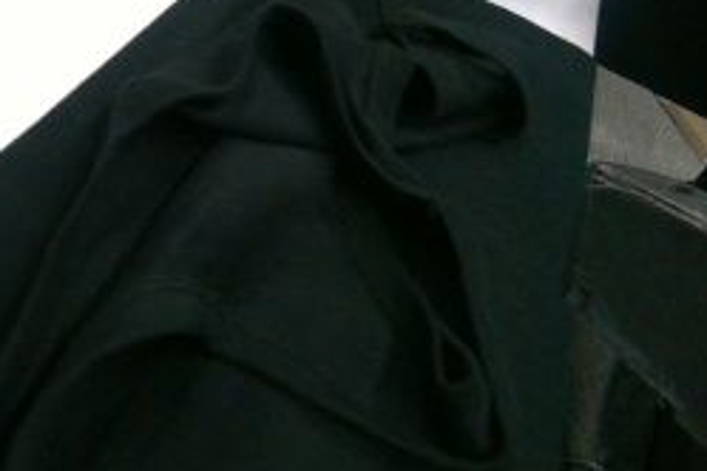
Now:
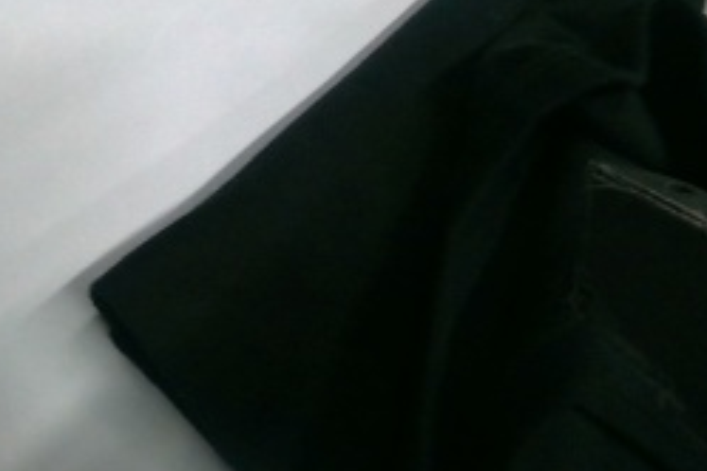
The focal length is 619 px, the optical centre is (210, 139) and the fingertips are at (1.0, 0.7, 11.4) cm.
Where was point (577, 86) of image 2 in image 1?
[149, 108]
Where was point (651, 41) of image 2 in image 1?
[256, 52]
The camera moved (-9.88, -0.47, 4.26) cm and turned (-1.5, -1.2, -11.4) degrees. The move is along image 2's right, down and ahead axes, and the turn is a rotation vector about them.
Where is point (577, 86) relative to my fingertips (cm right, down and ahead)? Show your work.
Same point in image 1: (149, 108)
Lens distortion: small
Without the rotation = (149, 108) rotated by (1.5, 1.2, 11.4) degrees = (171, 82)
Disparity in x = 171 - 577 = -406 px
Pixels from centre = 171 - 210 = -39 px
Depth = (focal length * move right - pixels from centre * move ahead) / disparity = (619 * (-9.88) - (-39) * 4.26) / (-406) = (-6115.72 - (-166.14)) / (-406) = -5949.58 / (-406) = 14.7 cm
Right of the camera = (x - centre x) * depth / focal length = (577 - 210) * 14.7 / 619 = 8.7 cm
Down from the camera = (y - centre y) * depth / focal length = (86 - 139) * 14.7 / 619 = -1.3 cm
From the fingertips = (right, down, depth) - fingertips = (8.7, -1.3, 14.7) - (1.0, 0.7, 11.4) = (7.7, -2.0, 3.3) cm
Would the fingertips close on that exact spot? no
